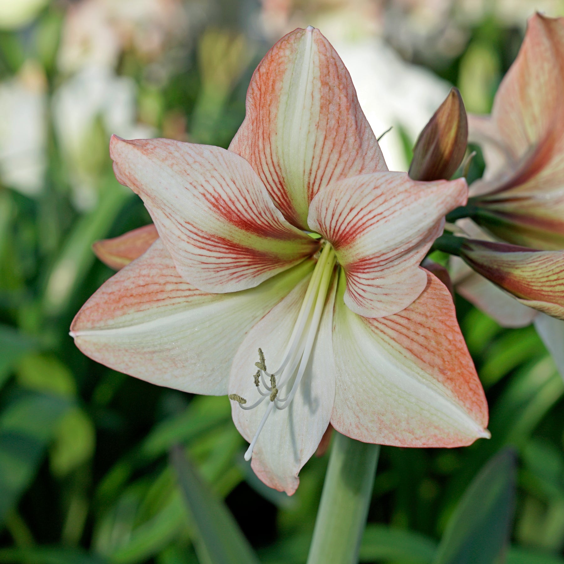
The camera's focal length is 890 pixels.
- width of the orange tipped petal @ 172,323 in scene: 2.3 inches
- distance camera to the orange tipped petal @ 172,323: 13.8 inches
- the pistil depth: 13.8 inches
